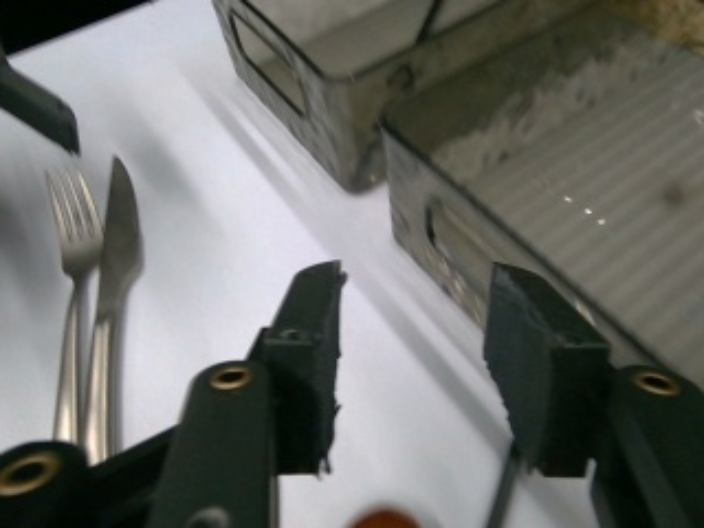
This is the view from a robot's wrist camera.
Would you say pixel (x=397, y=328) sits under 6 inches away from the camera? no
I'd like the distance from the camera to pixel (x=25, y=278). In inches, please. Its depth is about 10.4 inches.
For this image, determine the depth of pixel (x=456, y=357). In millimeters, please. 208 millimeters from the camera.
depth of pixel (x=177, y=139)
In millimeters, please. Roughly 312 millimeters from the viewpoint.
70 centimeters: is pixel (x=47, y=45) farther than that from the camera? no
